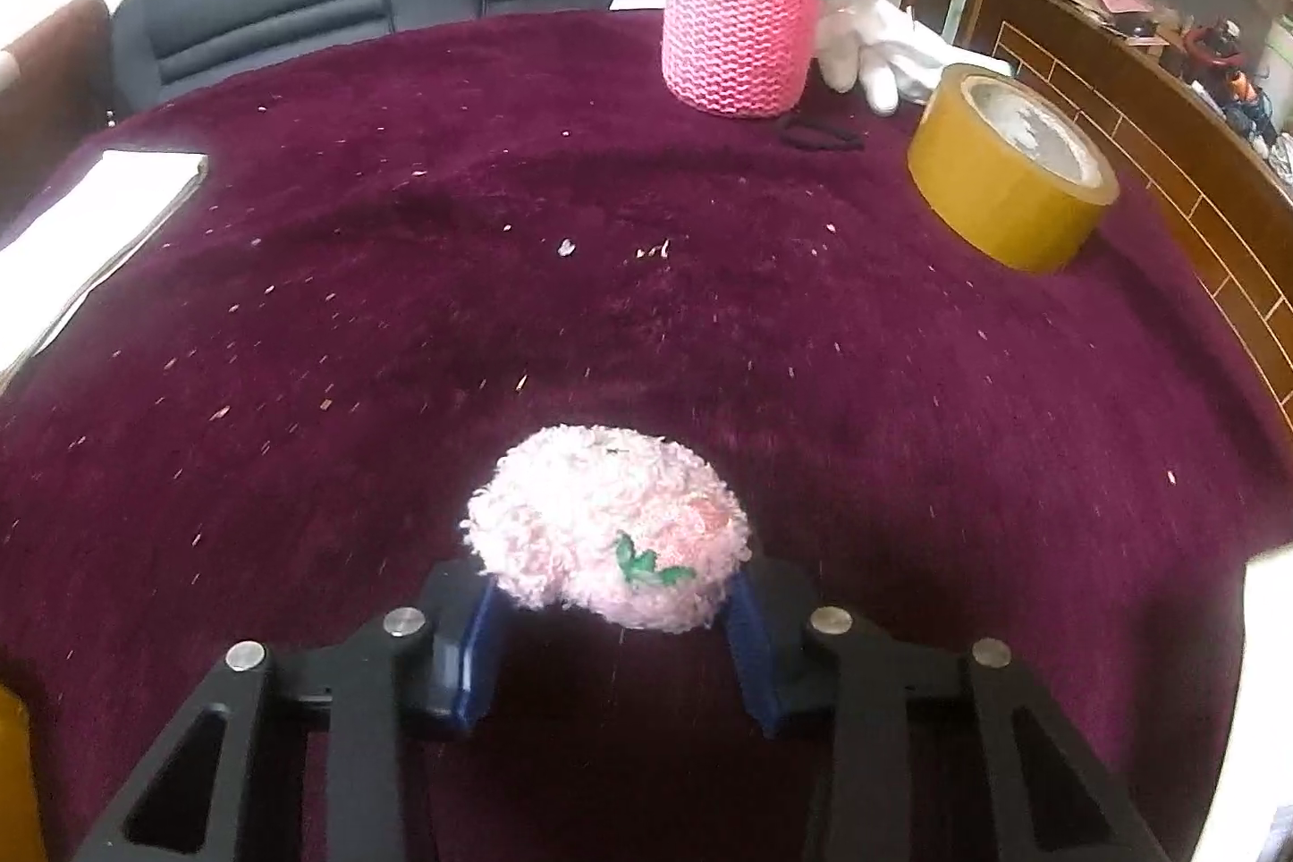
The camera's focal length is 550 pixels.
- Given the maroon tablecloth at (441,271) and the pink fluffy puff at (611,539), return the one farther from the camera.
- The maroon tablecloth.
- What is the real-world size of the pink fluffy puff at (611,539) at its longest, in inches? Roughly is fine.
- Approximately 2in.
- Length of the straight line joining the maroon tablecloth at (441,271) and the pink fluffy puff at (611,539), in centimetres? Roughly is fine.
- Approximately 12cm.
